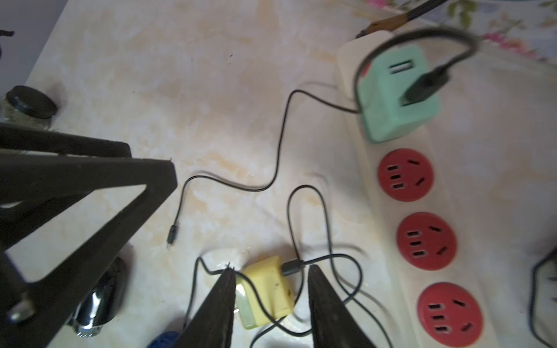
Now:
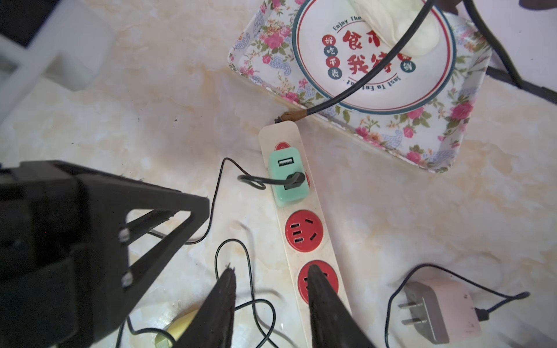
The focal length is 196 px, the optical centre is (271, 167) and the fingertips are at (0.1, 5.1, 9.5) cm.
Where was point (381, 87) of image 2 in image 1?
out of view
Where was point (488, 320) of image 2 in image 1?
out of view
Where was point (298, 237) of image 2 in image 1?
[397, 182]
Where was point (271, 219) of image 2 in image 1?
[350, 165]
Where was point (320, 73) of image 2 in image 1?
out of view
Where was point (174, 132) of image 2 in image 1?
[230, 70]
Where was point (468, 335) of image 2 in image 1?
out of view
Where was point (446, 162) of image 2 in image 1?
out of view
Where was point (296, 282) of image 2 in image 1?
[392, 236]
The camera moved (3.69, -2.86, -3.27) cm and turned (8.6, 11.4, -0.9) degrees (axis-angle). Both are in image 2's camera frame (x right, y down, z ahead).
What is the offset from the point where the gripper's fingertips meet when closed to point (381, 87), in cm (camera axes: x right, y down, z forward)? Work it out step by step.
Same point in image 1: out of view, so can't triangulate
Depth by eye ≈ 25.2 cm
Right of the camera ≈ 14.3 cm
Down from the camera ≈ -9.6 cm
From the fingertips = (right, down, depth) - fingertips = (14.3, -9.6, 25.2) - (0.1, 5.1, 9.5) = (14.2, -14.7, 15.7) cm
If I closed now, would that point be between the fingertips? no
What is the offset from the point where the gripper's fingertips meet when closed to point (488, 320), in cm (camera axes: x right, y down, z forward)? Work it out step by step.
Same point in image 1: out of view, so can't triangulate
Depth by eye ≈ 18.2 cm
Right of the camera ≈ 20.3 cm
Down from the camera ≈ 13.3 cm
From the fingertips = (right, down, depth) - fingertips = (20.3, 13.3, 18.2) - (0.1, 5.1, 9.5) = (20.2, 8.2, 8.7) cm
If I closed now, would that point be between the fingertips? no
